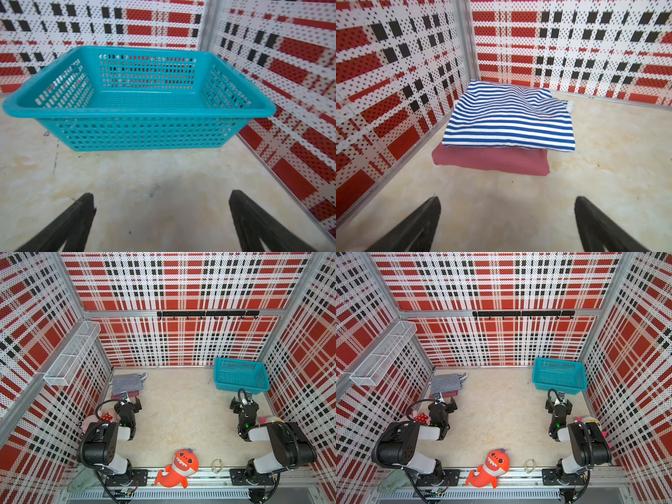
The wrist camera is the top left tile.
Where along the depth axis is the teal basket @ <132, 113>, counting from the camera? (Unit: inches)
6.8 in
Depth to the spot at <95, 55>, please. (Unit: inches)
13.4 in
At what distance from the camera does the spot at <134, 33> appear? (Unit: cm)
39.0 cm
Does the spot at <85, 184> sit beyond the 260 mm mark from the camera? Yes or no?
no
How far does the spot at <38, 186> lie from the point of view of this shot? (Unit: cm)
19.2 cm
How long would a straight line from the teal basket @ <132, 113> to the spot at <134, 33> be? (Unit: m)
0.320 m
